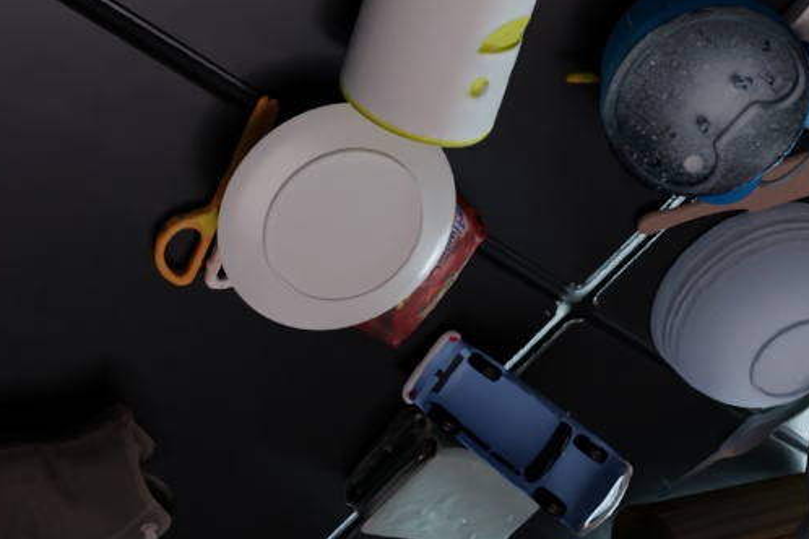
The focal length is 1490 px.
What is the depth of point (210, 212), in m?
0.810
